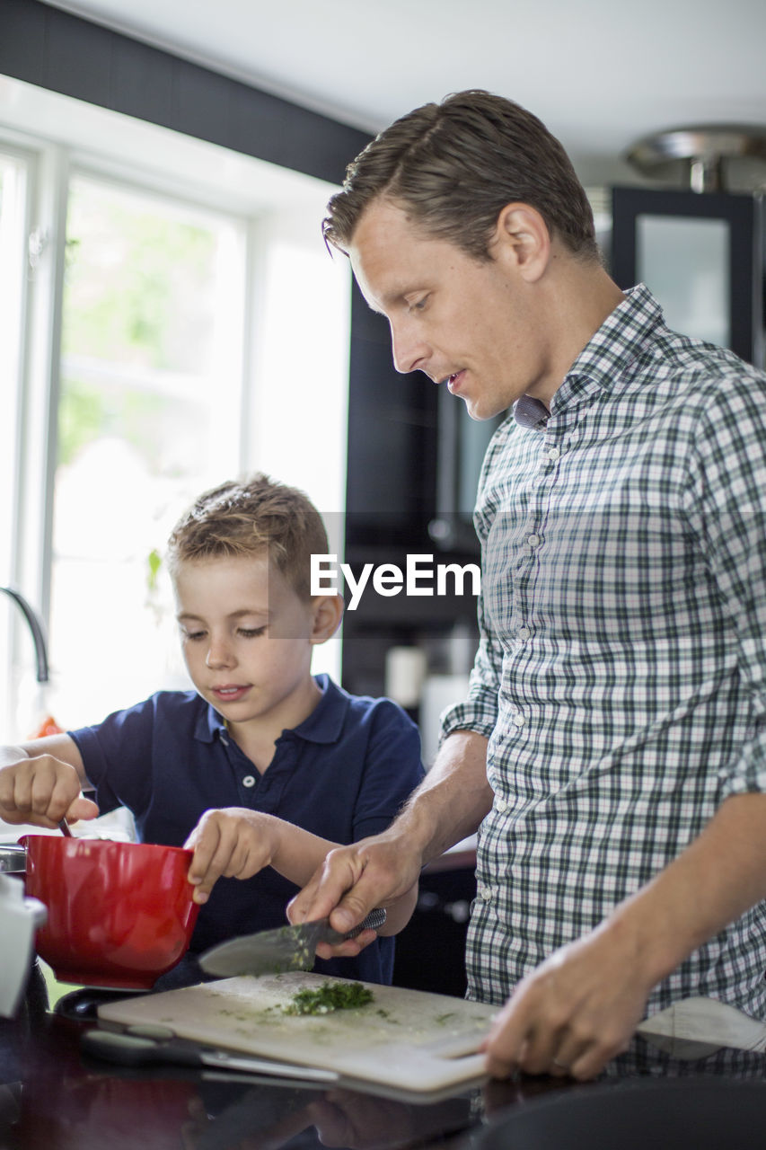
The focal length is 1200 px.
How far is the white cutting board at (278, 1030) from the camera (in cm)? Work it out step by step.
Edge pixels: (105, 1004), (486, 1072)
Actual size ~ 28.8 cm
Apparent size = sqrt((486 - 105)**2 + (1072 - 1004)**2) = 387 px
Distance = focal length * actual size / apparent size = 1200 * 28.8 / 387 = 89.3 cm
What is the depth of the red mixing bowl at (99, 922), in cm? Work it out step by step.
Edge pixels: (25, 891), (193, 891)
Actual size ~ 13.6 cm
Apparent size = 193 - 25 = 168 px
Distance = focal length * actual size / apparent size = 1200 * 13.6 / 168 = 97.1 cm
